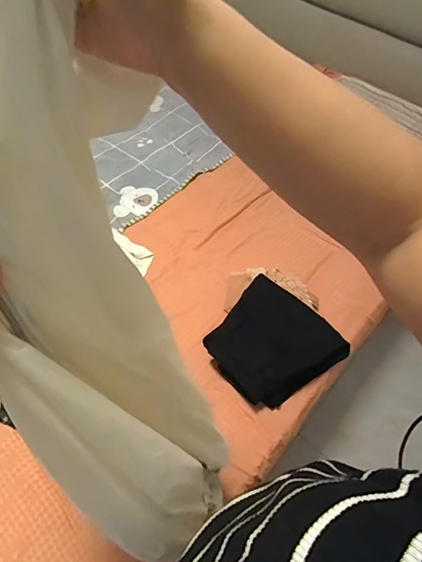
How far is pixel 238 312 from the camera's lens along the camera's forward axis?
95.9cm

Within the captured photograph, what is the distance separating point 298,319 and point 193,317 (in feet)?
0.955

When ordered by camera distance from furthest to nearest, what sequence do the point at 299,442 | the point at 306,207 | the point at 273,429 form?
the point at 299,442
the point at 273,429
the point at 306,207

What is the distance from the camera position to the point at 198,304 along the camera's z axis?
1.126 m

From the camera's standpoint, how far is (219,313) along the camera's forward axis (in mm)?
1070

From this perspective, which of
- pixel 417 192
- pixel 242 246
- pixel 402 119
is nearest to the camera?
pixel 417 192

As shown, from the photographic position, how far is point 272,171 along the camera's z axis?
0.278 m

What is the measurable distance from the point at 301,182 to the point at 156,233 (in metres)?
0.985

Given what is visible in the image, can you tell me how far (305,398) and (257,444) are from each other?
178mm

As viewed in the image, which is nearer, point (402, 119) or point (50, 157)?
point (50, 157)

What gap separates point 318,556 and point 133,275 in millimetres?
357

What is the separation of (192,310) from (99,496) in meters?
0.724

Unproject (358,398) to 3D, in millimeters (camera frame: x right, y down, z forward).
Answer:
(515, 412, 1347)

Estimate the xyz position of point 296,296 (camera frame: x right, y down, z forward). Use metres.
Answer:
(0.239, 0.043, 1.075)

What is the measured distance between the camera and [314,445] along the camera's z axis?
4.536ft

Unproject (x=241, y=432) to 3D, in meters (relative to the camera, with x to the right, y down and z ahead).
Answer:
(0.069, 0.342, 0.865)

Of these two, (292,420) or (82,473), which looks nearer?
(82,473)

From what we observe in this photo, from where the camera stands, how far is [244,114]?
0.257 m

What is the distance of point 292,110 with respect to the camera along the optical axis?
0.815ft

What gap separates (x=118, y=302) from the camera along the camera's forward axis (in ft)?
1.291

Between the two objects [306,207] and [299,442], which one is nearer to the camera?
[306,207]

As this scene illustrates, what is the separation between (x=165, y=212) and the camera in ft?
4.067

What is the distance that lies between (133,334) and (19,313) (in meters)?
0.128
